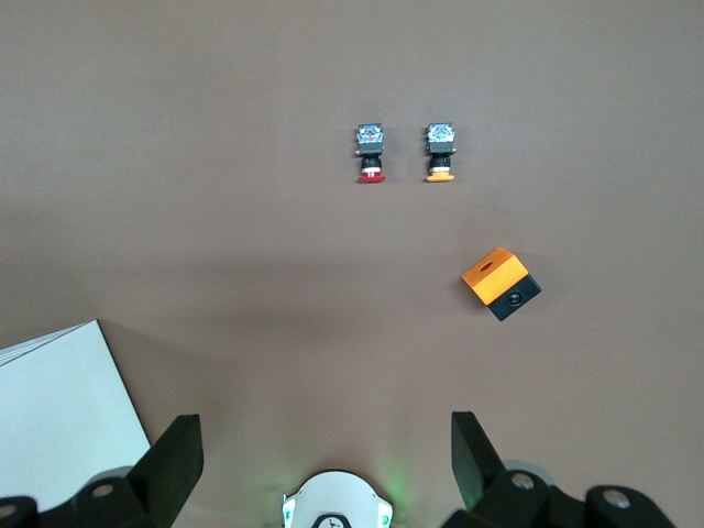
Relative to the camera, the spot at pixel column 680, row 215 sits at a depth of 62 cm.
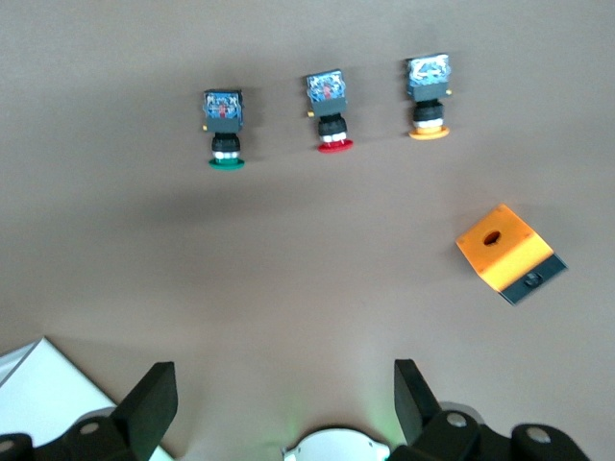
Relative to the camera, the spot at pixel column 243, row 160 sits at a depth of 40 cm.
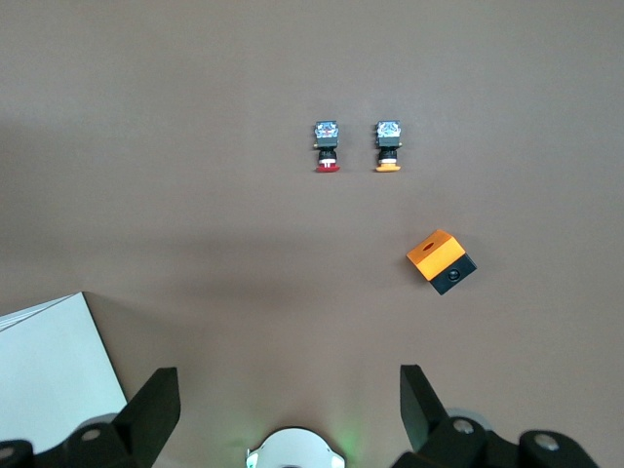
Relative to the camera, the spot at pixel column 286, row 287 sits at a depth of 67 cm.
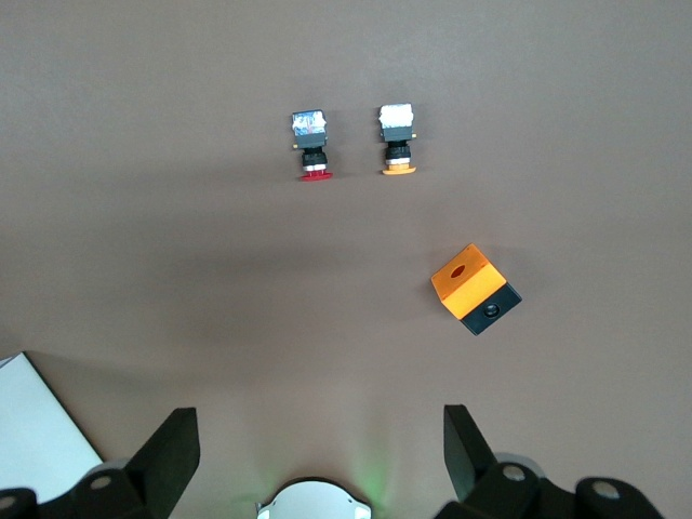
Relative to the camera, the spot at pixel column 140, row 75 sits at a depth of 47 cm.
